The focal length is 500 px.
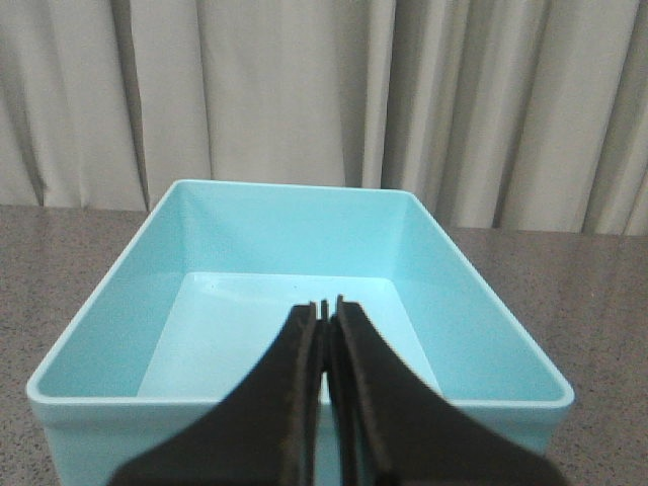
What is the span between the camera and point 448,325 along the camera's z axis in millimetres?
369

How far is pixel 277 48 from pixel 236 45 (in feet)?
0.17

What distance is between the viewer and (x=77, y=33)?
58.6cm

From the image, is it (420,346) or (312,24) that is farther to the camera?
(312,24)

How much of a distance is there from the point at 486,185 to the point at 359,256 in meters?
0.28

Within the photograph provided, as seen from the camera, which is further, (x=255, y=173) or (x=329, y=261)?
(x=255, y=173)

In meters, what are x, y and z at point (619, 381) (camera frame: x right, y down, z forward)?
(0.239, 0.131, 0.407)

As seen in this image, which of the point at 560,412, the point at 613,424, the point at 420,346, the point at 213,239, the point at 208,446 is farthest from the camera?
the point at 213,239

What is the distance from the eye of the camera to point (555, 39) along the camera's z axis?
655mm

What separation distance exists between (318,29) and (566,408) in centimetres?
50.9

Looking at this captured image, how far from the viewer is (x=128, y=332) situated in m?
0.32

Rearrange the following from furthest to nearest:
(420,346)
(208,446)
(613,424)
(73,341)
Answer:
(420,346), (613,424), (73,341), (208,446)

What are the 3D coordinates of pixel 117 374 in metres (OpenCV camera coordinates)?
(-0.126, 0.093, 0.304)

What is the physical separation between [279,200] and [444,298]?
7.78 inches

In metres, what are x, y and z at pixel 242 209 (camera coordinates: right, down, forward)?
(-0.083, -0.011, 0.498)

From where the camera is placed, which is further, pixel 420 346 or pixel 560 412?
pixel 420 346

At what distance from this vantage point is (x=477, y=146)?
2.288 ft

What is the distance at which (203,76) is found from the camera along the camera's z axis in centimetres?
63.1

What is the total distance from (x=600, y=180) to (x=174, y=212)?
60.3 centimetres

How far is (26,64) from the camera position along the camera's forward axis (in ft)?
2.00

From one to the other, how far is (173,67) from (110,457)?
495 mm

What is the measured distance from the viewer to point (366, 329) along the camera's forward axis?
0.11 meters

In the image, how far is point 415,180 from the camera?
0.70 meters
